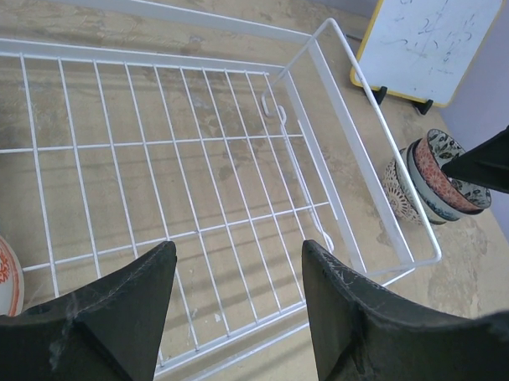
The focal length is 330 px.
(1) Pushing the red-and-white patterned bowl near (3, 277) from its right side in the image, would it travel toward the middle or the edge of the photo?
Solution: the edge
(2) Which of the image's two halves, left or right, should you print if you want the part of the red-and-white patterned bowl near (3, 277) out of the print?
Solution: right
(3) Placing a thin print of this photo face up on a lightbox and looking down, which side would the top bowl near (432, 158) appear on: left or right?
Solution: right
